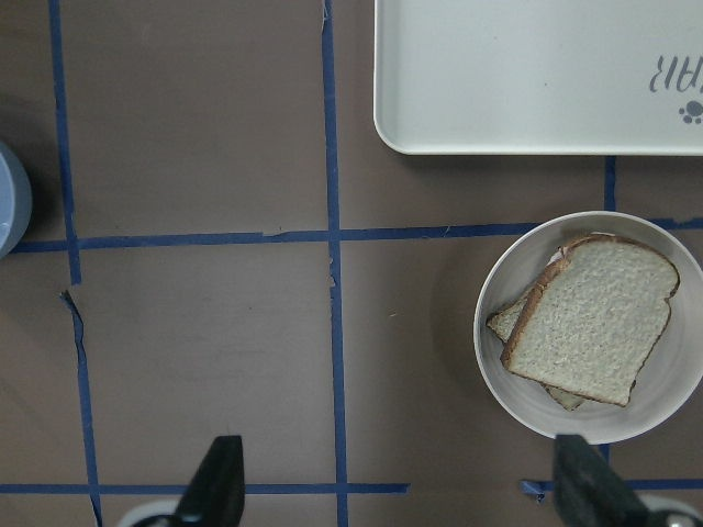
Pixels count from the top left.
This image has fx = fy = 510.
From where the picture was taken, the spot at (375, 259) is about 45.6 centimeters away.
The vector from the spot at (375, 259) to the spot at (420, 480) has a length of 21.2 centimeters.
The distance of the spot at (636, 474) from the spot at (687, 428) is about 6.2 centimeters.
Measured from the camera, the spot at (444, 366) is 46.5 centimeters away.
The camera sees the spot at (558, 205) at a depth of 44.7 centimeters.
